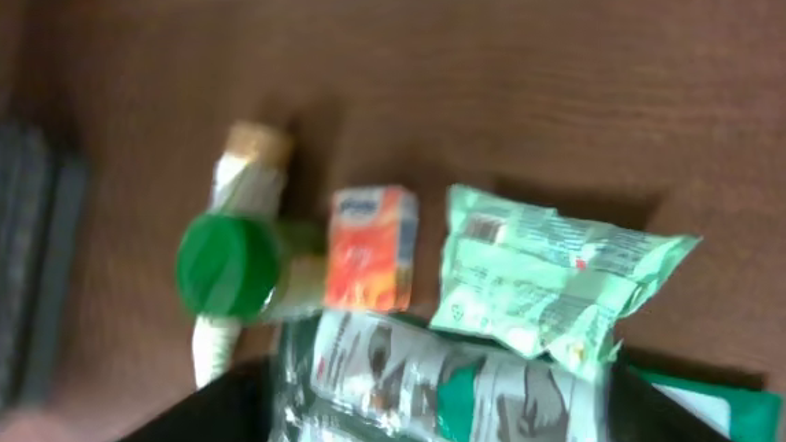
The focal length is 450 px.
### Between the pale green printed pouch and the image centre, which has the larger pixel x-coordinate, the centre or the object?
The object.

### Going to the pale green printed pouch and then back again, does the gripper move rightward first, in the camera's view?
Yes.

